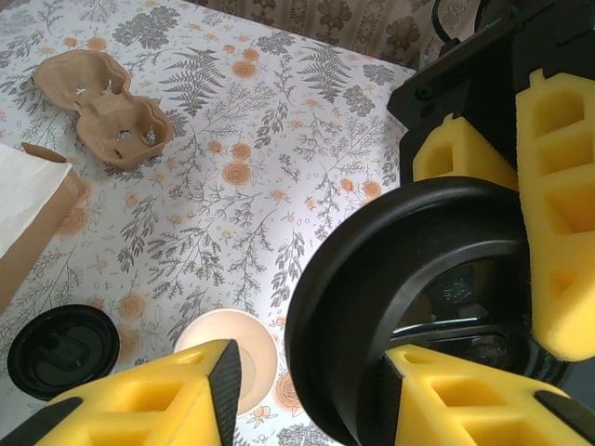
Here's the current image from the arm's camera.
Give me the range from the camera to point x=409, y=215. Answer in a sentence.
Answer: Point x=409, y=215 lies at roughly 0.087 metres from the camera.
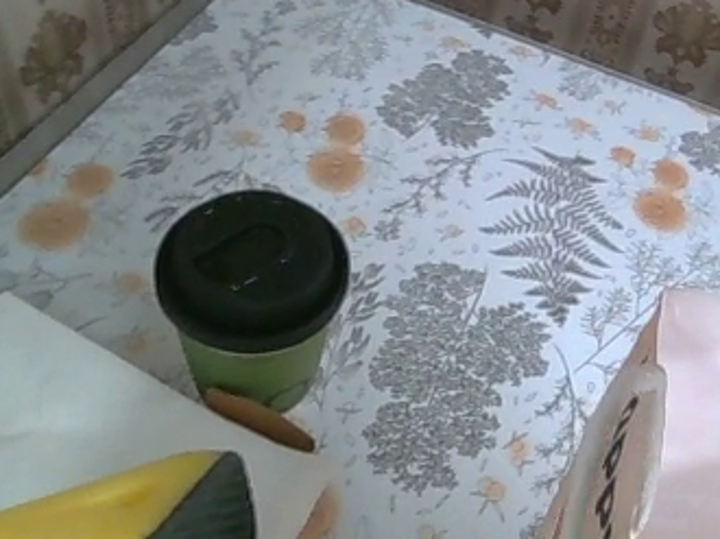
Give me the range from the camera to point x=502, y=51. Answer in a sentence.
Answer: Point x=502, y=51 lies at roughly 0.700 metres from the camera.
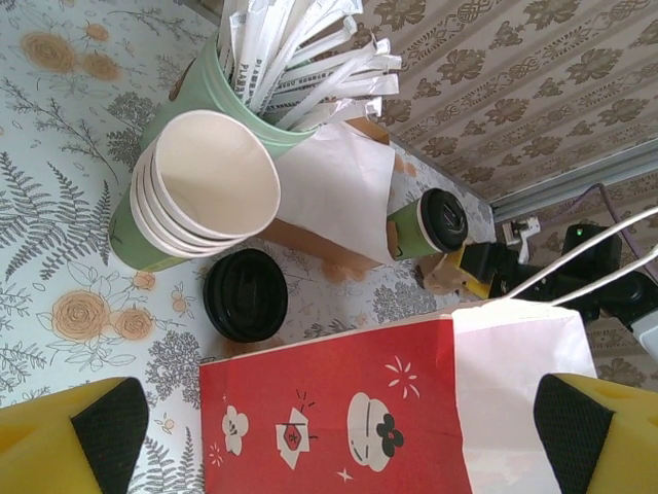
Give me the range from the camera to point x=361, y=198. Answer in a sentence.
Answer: Point x=361, y=198 lies at roughly 0.527 metres from the camera.
